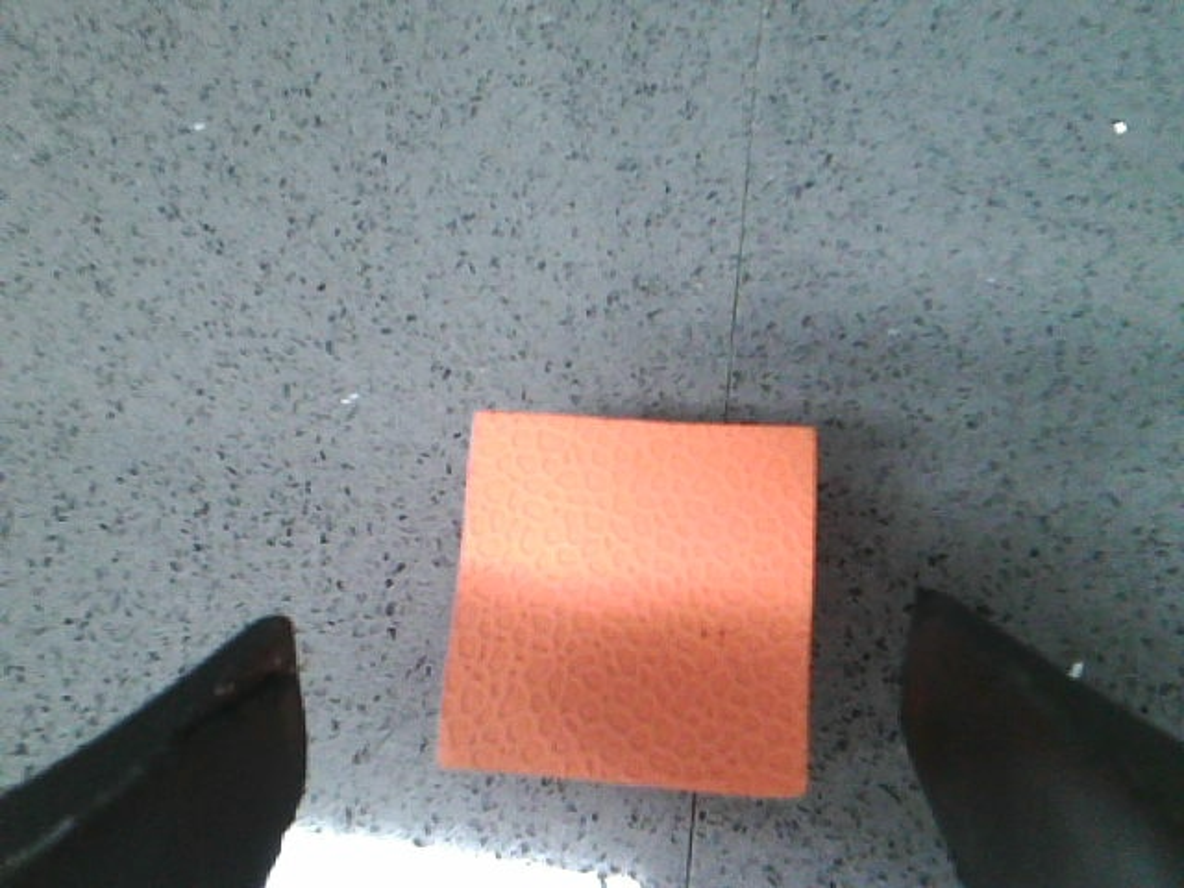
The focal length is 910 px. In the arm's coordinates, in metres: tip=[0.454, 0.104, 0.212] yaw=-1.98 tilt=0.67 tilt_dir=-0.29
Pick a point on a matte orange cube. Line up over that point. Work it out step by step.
Matte orange cube: pixel (633, 600)
Where the gripper would land: (630, 681)
Gap right in the picture ≈ 0.001 m
Gap up in the picture ≈ 0.012 m
Picture right, in the arm's axes = (cos(yaw), sin(yaw)) = (cos(-1.98), sin(-1.98)) = (-0.398, -0.917)
Picture up, in the arm's axes = (-sin(yaw), cos(yaw)) = (0.917, -0.398)
Move = gap right × picture right + gap up × picture up = 0.001 × (-0.398, -0.917) + 0.012 × (0.917, -0.398) = (0.011, -0.006) m
New position = tip + move = (0.454, 0.104) + (0.011, -0.006) = (0.465, 0.098) m
Distance to move = √(0.011² + (-0.006)²) = 0.013 m
Lined up before moving (within 0.02 m)? 0.013 < 0.02, so yes
